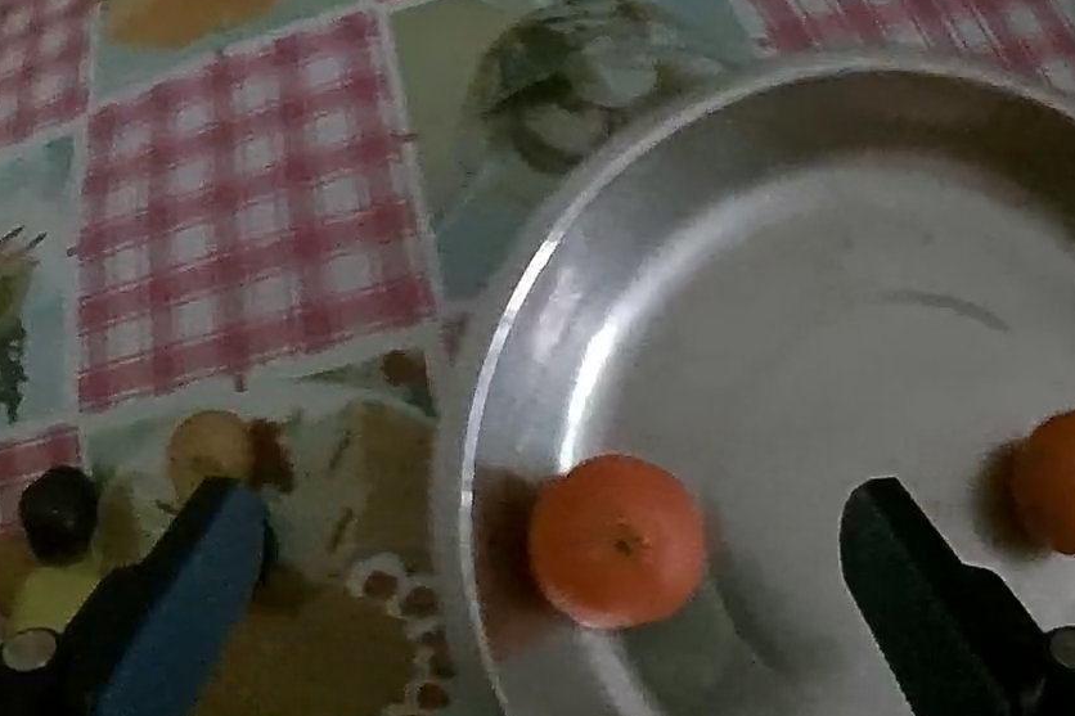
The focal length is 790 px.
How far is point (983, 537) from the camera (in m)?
0.179
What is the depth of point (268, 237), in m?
0.240
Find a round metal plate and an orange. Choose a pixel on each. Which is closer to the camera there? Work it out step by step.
Round metal plate: at (839, 273), depth ≈ 21.3 cm
Orange: at (616, 540), depth ≈ 16.0 cm
Compare the depths: 16.0 < 21.3
Closer to the camera: orange
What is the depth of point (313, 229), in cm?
23.9
